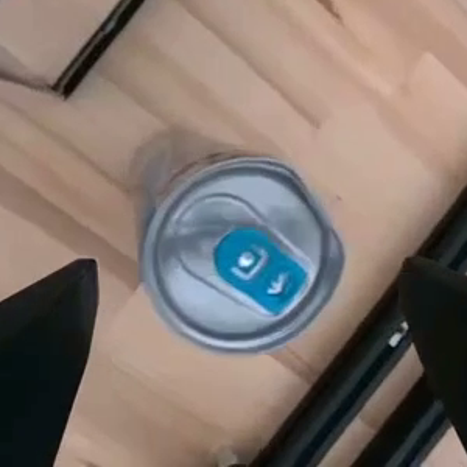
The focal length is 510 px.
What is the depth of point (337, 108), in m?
0.272
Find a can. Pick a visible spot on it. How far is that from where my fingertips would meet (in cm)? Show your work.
Where the fingertips would meet: pixel (256, 276), depth: about 10.9 cm
Can: pixel (240, 246), depth: about 12.4 cm
Forward = object depth - fingertip depth = 12.4 - 10.9 = 1.5 cm
Right of the fingertips: about -0.2 cm
Down from the fingertips: about -0.5 cm
Distance = sqrt(forward^2 + right^2 + down^2) = sqrt(1.5^2 + (-0.2)^2 + (-0.5)^2) = 1.6 cm
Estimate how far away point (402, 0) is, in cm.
27.1
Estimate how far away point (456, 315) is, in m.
0.087
